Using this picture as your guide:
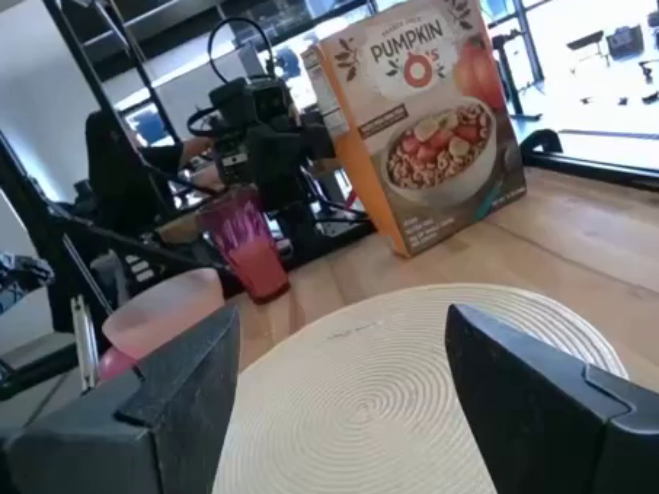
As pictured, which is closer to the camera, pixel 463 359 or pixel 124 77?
pixel 463 359

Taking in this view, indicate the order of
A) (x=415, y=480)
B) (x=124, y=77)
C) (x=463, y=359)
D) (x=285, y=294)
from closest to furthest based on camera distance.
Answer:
1. (x=463, y=359)
2. (x=415, y=480)
3. (x=285, y=294)
4. (x=124, y=77)

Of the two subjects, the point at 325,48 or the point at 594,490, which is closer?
the point at 594,490

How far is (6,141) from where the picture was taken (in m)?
0.614

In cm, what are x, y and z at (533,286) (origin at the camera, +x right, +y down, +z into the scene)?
(18.8, 3.7, 43.7)

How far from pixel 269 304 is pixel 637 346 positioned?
47.5 centimetres

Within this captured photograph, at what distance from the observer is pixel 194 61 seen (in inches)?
165.89

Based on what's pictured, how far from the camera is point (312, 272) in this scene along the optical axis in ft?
2.417

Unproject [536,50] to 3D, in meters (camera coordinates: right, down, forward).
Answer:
(1.824, -1.744, 4.188)

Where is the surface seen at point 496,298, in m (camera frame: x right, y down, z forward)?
(0.157, 0.049, 0.444)

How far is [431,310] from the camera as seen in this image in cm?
47.5

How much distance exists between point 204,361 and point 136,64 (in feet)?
12.161

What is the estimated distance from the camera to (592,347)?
33.6 cm

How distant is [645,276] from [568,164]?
0.966 feet

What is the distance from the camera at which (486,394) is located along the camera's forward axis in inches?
3.54

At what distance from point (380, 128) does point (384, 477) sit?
404mm

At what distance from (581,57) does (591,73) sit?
16.7 cm

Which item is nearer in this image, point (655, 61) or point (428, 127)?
point (428, 127)

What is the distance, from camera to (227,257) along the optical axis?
2.241 ft

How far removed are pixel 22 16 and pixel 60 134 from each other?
885mm

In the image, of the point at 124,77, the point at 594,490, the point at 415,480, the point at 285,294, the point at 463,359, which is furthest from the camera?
the point at 124,77

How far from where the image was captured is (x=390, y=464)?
0.317 m

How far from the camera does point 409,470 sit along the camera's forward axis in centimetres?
30.5
